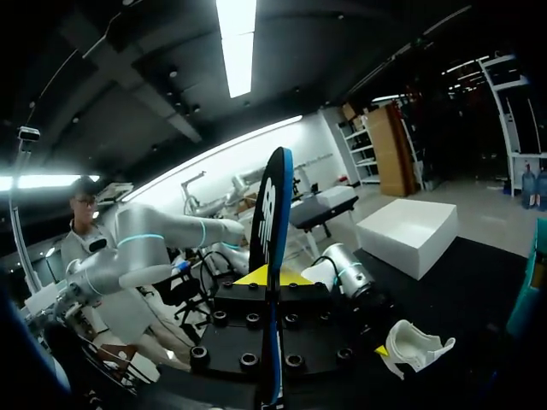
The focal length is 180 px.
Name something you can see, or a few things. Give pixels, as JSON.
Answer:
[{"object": "shoe", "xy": [414, 346]}, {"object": "insole", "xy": [272, 257]}]

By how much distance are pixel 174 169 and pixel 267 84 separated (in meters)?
3.330

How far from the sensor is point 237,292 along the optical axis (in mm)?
79

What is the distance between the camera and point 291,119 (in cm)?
465.2

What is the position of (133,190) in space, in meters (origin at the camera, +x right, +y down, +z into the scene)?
(-4.296, -0.351, 4.286)

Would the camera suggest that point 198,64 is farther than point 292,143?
No

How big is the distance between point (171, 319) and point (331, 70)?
19.894ft

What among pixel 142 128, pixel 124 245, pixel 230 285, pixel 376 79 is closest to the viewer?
pixel 230 285

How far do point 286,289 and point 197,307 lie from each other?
2.481m

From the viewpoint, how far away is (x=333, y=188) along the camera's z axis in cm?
193.2

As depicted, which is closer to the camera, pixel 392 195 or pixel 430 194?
pixel 430 194

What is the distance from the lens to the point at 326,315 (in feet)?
0.225

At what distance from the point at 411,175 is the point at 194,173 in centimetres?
518.7

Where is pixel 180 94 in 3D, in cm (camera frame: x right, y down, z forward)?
(-172.9, -197.3, 257.4)

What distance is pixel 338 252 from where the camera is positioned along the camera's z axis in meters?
0.520

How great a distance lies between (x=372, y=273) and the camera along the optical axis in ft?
1.952

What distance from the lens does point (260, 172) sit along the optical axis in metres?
1.598

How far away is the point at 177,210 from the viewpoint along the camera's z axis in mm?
4600
